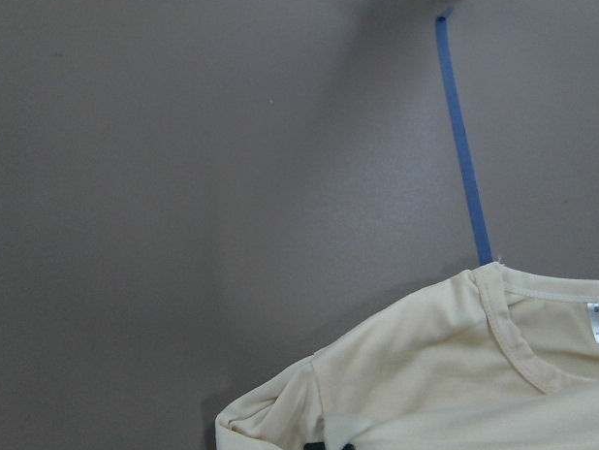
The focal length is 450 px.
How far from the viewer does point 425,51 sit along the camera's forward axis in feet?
1.157

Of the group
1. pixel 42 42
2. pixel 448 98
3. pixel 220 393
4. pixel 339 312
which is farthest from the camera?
pixel 448 98

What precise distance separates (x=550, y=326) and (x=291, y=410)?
0.569ft

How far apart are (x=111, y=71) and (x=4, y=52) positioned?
68 mm

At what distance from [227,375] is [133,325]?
0.190 ft

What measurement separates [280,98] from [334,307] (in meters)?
0.149

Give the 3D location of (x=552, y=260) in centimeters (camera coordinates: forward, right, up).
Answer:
(30.5, 17.1, -2.4)

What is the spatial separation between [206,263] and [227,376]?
6.5 centimetres

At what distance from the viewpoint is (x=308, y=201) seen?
289 mm

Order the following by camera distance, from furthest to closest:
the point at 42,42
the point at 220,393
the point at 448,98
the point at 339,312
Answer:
the point at 448,98
the point at 42,42
the point at 339,312
the point at 220,393

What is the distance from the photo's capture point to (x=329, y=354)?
0.246m

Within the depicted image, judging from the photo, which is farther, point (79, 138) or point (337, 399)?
point (79, 138)

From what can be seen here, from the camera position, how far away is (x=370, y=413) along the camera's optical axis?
0.244 metres

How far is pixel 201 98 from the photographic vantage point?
303 millimetres

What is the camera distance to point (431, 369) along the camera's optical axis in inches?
10.22

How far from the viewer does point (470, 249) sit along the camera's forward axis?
0.973 feet

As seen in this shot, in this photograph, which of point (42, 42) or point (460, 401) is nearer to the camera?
point (460, 401)

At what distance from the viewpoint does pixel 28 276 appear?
24.3 centimetres

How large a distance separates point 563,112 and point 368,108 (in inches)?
6.35

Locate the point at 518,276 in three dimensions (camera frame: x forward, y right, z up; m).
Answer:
(0.292, 0.142, -0.034)

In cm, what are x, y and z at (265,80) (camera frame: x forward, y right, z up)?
(31.7, -2.4, 10.1)

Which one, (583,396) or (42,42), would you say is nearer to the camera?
(583,396)

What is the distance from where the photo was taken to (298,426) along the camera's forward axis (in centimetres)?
23.3
